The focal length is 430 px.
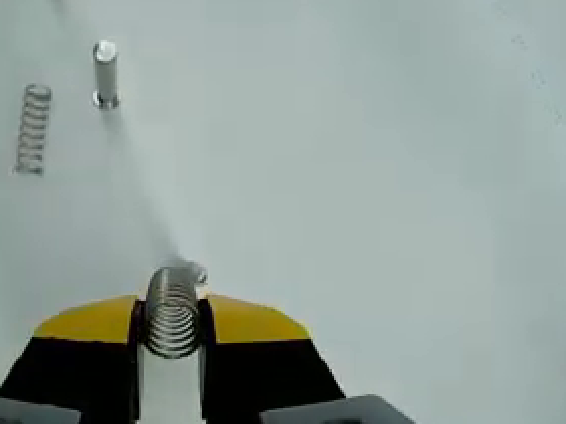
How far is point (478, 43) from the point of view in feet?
1.211

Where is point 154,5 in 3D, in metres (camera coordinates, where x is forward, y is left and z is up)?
(0.254, 0.083, 0.139)

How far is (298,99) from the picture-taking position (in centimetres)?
27.9

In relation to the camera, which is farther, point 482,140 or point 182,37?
point 482,140

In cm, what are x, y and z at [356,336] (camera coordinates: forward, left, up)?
(26.6, -5.0, -8.0)

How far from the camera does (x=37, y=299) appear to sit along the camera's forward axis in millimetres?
201

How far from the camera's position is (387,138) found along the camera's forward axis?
30.0 cm

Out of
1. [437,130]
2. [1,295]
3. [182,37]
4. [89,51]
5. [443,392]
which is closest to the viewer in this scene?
[1,295]

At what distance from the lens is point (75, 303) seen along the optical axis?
20.9 cm

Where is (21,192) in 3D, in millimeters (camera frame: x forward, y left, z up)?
(205, 143, 6)

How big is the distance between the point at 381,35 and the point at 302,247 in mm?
183

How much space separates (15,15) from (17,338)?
207 mm

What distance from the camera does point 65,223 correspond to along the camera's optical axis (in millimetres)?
213

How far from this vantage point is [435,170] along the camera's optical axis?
0.312 m

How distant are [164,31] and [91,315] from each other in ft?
0.713

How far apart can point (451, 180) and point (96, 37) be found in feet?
0.913

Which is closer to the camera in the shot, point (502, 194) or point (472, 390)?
point (472, 390)

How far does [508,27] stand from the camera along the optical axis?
0.401m

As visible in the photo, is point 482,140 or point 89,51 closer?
point 89,51

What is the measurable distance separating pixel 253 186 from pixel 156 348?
15.7cm

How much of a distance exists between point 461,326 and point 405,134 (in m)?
0.151

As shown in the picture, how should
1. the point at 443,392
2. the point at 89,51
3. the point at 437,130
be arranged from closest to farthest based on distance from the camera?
the point at 89,51
the point at 443,392
the point at 437,130

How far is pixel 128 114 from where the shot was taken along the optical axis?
235 mm
